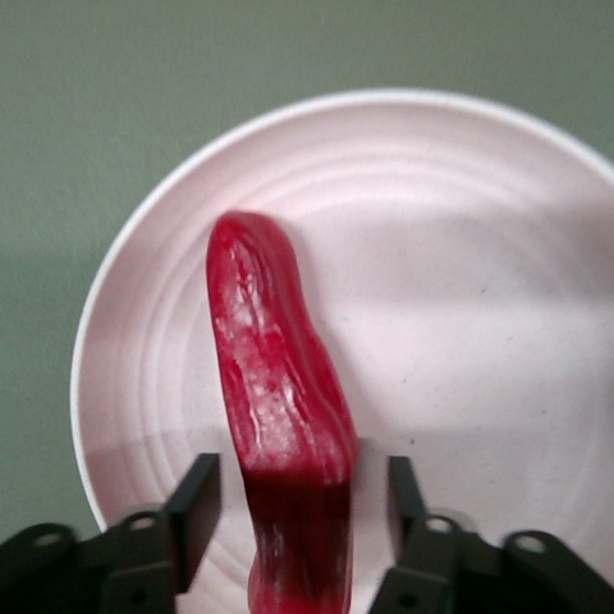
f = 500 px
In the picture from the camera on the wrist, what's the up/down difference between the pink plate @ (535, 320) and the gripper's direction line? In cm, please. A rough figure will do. up 6
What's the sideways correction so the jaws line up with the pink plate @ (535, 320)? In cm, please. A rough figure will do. right 8
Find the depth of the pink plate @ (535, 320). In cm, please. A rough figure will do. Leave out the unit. 16
